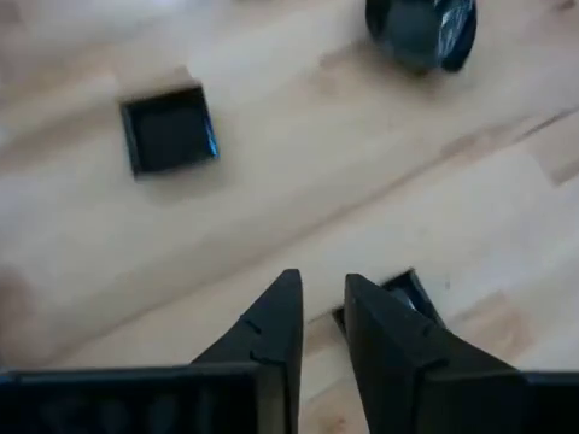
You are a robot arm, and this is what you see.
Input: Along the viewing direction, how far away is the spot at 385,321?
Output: 8 cm
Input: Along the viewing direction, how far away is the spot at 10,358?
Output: 26 cm
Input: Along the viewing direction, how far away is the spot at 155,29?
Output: 31 cm
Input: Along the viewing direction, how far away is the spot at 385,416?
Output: 7 cm
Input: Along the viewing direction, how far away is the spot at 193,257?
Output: 27 cm
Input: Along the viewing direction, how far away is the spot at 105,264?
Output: 27 cm
